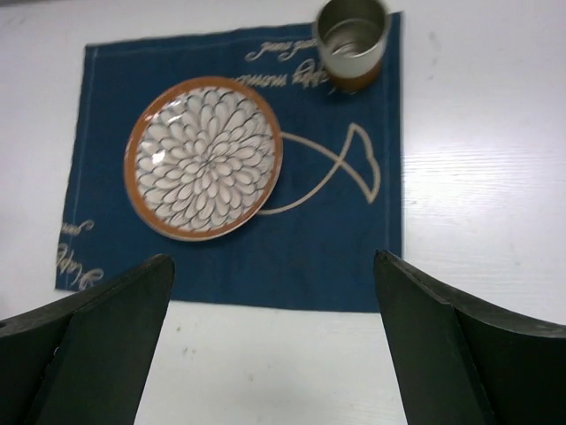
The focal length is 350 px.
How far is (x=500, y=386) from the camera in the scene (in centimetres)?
6.2

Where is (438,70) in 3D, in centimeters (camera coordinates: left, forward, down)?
(-18.4, 41.6, -17.3)

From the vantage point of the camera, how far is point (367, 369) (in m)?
0.383

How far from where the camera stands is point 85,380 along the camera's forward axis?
0.276 ft

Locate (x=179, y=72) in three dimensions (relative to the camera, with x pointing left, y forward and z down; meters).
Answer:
(0.148, 0.487, -0.200)

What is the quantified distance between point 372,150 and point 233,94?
0.186 metres

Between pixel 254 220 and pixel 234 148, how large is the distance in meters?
0.095

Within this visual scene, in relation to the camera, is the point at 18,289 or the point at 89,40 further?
the point at 89,40

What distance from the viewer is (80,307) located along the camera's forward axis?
0.088 metres

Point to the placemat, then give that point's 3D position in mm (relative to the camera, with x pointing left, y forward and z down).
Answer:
(336, 239), at (-60, 408, 28)

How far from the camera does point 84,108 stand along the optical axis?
512mm

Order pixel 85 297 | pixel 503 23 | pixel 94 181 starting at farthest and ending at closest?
pixel 94 181
pixel 503 23
pixel 85 297

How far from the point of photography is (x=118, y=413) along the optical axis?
0.100 metres

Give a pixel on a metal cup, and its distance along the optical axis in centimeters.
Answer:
[352,40], 41.6 centimeters

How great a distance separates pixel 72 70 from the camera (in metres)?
0.529

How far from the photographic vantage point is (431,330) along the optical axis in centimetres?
9.1

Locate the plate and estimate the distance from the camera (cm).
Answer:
(203, 158), 45.3 cm

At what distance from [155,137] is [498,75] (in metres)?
0.427

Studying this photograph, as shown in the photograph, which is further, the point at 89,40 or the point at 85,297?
the point at 89,40

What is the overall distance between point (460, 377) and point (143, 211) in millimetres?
414
